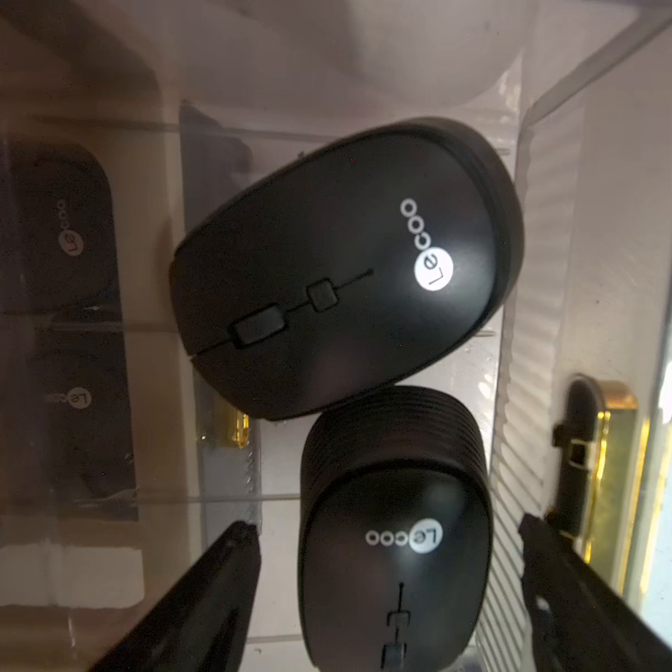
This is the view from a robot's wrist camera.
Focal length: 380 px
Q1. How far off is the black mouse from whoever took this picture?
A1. 10.3 cm

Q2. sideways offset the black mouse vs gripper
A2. 0.3 cm right

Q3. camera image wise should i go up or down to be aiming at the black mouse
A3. down

